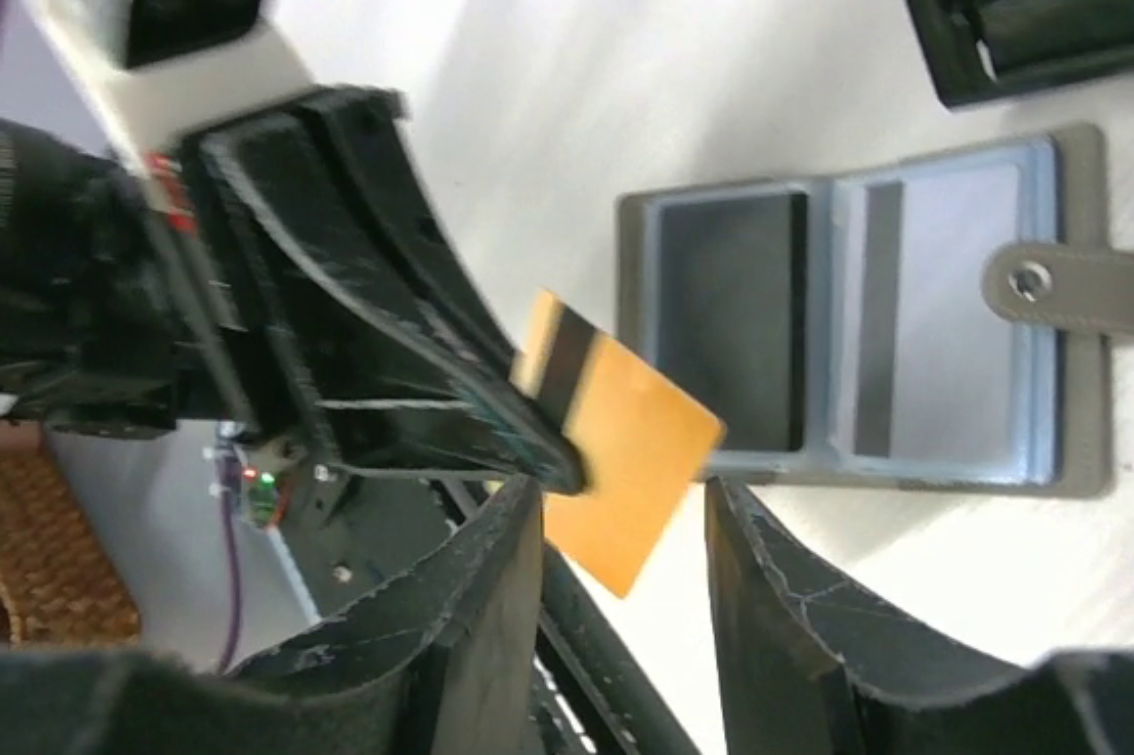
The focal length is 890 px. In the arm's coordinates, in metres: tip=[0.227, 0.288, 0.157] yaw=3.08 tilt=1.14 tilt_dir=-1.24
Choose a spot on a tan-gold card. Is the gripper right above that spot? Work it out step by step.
Tan-gold card: at (643, 430)
Spot straight below the gripper: (938, 490)
Error right in the image ≈ -0.033 m
Error up in the image ≈ 0.014 m
Image right, in the arm's axes = (cos(yaw), sin(yaw)) = (cos(3.08), sin(3.08)) = (-0.998, 0.062)
Image up, in the arm's axes = (-sin(yaw), cos(yaw)) = (-0.062, -0.998)
Move = error right × image right + error up × image up = -0.033 × (-0.998, 0.062) + 0.014 × (-0.062, -0.998) = (0.032, -0.016) m
Target = tip + move = (0.227, 0.288) + (0.032, -0.016) = (0.259, 0.272) m
Distance to move = √(0.032² + (-0.016)²) = 0.036 m
Lined up (within 0.02 m)? 0.036 ≥ 0.02, so no
